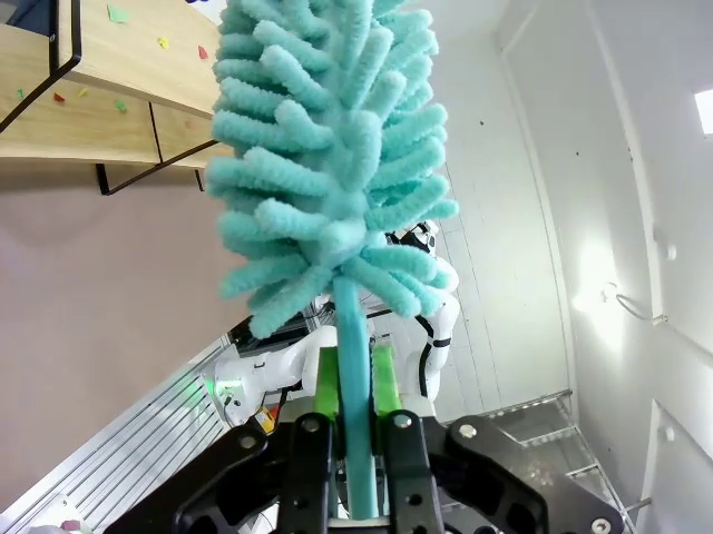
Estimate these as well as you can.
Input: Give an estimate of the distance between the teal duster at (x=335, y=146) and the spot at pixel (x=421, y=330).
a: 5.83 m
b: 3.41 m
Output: b: 3.41 m
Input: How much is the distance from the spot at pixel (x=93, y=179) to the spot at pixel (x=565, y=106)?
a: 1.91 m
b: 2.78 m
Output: b: 2.78 m
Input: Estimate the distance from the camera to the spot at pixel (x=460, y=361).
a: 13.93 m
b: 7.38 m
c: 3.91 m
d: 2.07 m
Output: c: 3.91 m
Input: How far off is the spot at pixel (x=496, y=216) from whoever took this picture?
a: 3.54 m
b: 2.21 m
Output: a: 3.54 m
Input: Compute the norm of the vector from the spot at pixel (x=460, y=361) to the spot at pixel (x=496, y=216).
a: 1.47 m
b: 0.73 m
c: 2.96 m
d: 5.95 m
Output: a: 1.47 m
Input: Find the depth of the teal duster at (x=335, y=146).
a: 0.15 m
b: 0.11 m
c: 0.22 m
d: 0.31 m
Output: b: 0.11 m
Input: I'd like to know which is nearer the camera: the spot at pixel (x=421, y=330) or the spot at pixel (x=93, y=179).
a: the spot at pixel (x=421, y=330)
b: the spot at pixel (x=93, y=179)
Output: b: the spot at pixel (x=93, y=179)
